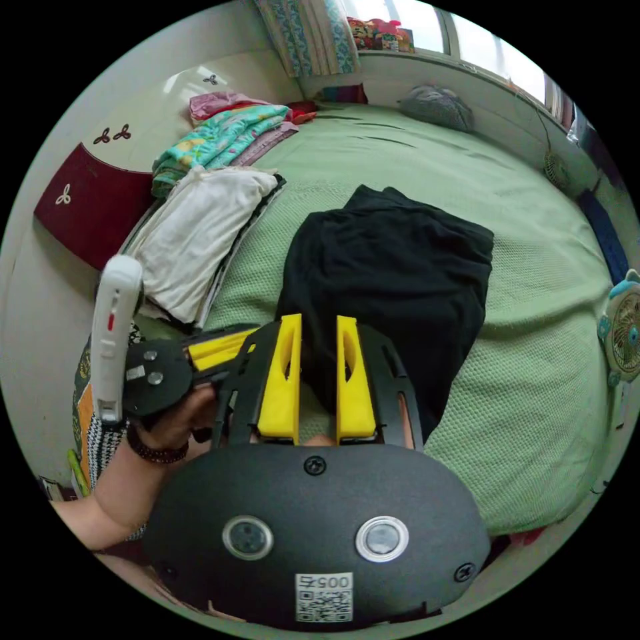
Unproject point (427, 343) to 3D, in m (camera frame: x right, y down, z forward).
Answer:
(0.130, 0.024, 0.209)

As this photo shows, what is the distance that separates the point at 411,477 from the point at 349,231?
0.305 metres

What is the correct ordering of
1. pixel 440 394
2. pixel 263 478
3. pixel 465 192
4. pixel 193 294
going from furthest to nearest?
pixel 465 192 → pixel 193 294 → pixel 440 394 → pixel 263 478

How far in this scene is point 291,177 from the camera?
15.00 inches

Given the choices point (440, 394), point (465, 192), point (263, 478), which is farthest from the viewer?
point (465, 192)

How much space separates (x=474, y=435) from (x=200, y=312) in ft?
1.450

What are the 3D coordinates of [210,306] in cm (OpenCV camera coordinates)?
(-19.9, -3.2, 29.4)

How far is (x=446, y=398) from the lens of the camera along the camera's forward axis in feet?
0.583

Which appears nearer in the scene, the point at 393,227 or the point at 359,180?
the point at 393,227

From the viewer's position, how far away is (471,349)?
202 mm

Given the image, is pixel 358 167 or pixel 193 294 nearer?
pixel 193 294

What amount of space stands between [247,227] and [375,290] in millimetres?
272

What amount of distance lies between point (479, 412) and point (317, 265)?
307 mm

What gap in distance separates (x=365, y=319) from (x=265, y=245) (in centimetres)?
21.8

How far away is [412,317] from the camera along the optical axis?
0.218 m

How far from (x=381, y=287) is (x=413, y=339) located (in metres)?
0.080

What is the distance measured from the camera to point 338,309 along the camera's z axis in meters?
0.240

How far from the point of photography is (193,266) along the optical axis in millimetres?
245

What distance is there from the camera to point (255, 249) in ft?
1.001

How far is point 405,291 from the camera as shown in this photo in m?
0.228

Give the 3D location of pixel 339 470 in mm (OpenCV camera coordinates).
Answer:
(5, 42, 44)

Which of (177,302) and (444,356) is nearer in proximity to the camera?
(444,356)

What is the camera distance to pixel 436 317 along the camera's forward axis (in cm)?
21.0
